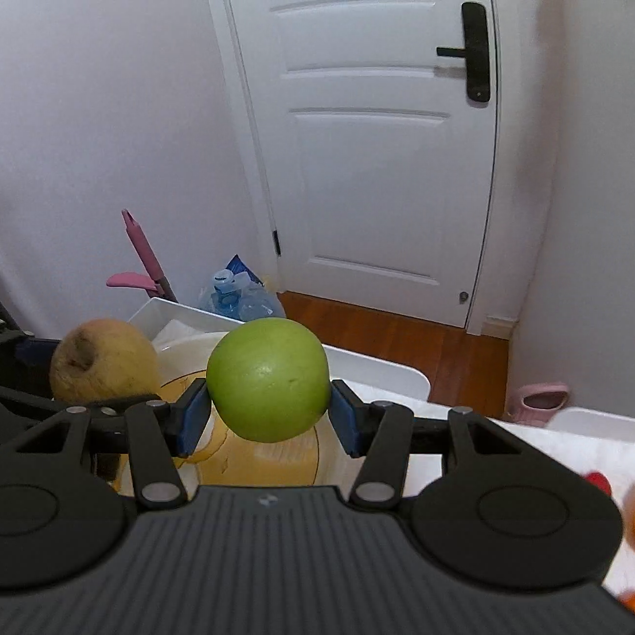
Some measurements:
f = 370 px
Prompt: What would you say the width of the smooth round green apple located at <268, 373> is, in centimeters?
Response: 4.4

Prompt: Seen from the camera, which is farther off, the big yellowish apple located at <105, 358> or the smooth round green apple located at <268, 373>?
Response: big yellowish apple

